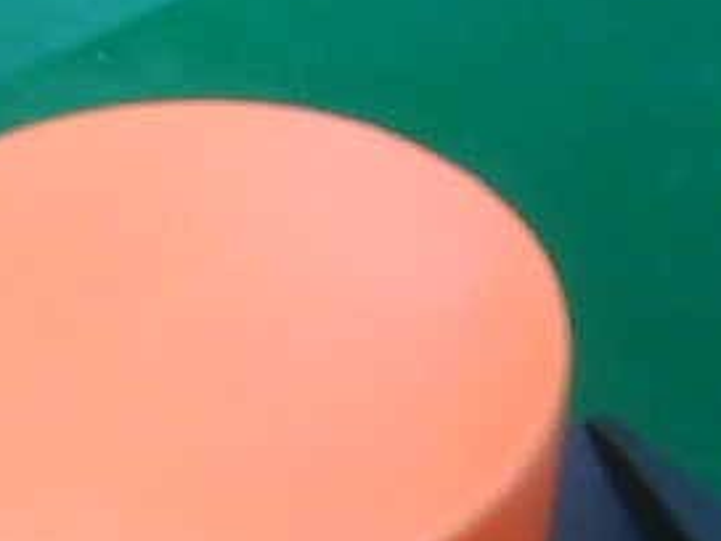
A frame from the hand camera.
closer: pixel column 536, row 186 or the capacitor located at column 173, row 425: The capacitor located at column 173, row 425
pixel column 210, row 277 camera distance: 8.1 cm
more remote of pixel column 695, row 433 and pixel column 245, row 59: Pixel column 245, row 59
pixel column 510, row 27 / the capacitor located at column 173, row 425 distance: 26.9 cm
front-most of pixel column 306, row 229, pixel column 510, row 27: Pixel column 306, row 229
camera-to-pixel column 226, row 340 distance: 7.7 cm
